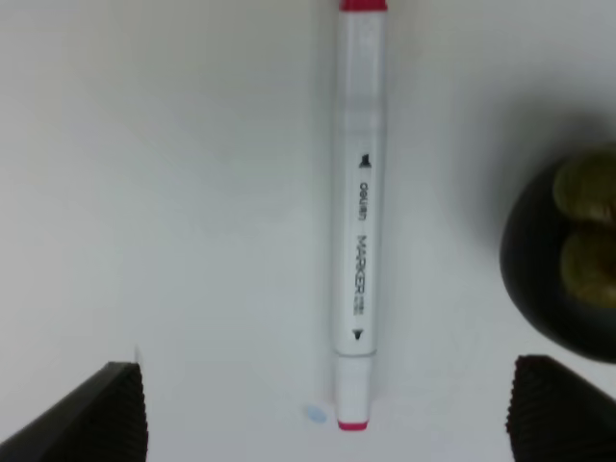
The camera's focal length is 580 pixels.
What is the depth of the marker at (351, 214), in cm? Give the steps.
Real size ≈ 1.4 cm
Endpoints: (334, 214), (380, 215)
Size in the image = √((380 − 334)² + (215 − 214)²) = 46 px
Depth = focal length × real size ÷ size in the image = 580 × 1.4 ÷ 46 = 17.7 cm
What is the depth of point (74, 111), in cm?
16.9
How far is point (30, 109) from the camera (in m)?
0.167
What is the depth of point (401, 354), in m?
0.214
